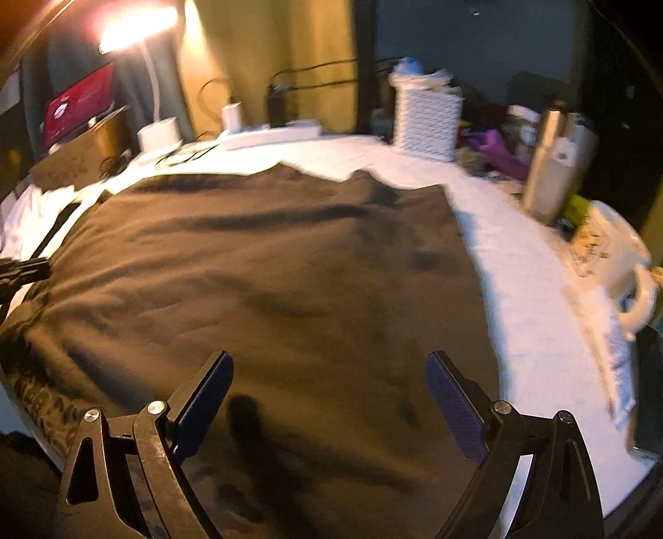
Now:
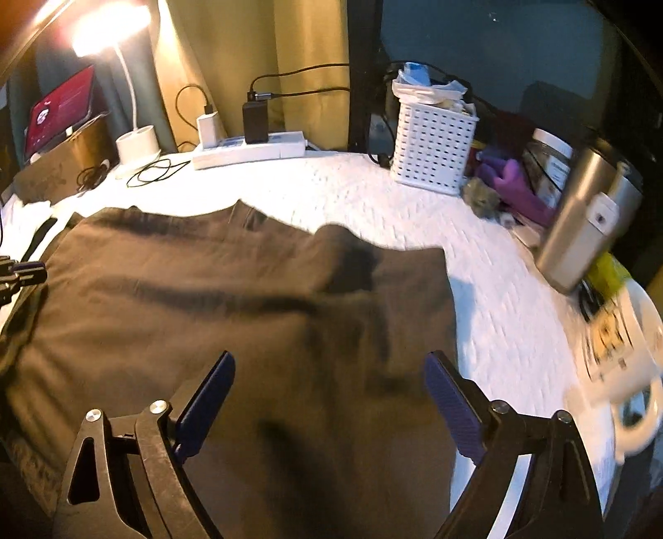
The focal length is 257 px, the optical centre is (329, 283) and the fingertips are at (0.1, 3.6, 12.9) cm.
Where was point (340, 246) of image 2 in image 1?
[371, 184]
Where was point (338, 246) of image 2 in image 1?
[370, 183]
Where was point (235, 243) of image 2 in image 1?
[279, 189]
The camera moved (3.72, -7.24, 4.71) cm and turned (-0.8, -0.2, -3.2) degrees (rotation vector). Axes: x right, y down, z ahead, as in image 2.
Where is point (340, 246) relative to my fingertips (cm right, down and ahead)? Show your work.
Match in image 1: (371, 184)
Lens distortion: too large to triangulate
Estimated depth ~ 19.2 cm
Right of the camera = (x - centre x) * depth / focal length = (340 - 329) * 19.2 / 257 = 0.8 cm
Down from the camera = (y - centre y) * depth / focal length = (246 - 283) * 19.2 / 257 = -2.8 cm
Offset = (right, down, depth) - fingertips = (0.8, -2.8, 19.2) - (0.1, 3.6, 12.9) = (0.7, -6.4, 6.3) cm
If I closed now, would that point be between the fingertips? no
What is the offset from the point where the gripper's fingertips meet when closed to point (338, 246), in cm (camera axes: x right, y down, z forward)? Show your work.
Match in image 1: (370, 183)
Lens distortion: too large to triangulate
Estimated depth ~ 19.2 cm
Right of the camera = (x - centre x) * depth / focal length = (338 - 329) * 19.2 / 257 = 0.7 cm
Down from the camera = (y - centre y) * depth / focal length = (246 - 283) * 19.2 / 257 = -2.8 cm
Offset = (right, down, depth) - fingertips = (0.7, -2.8, 19.2) - (0.1, 3.6, 12.9) = (0.6, -6.4, 6.3) cm
If I closed now, would that point be between the fingertips? no
